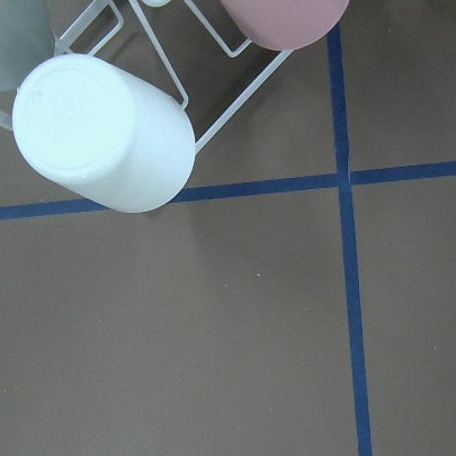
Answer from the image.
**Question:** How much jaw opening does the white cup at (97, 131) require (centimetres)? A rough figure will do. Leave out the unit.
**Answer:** 6

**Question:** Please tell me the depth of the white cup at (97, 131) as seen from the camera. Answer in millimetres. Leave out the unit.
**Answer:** 229

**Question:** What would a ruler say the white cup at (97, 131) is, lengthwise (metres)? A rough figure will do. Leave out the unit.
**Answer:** 0.10

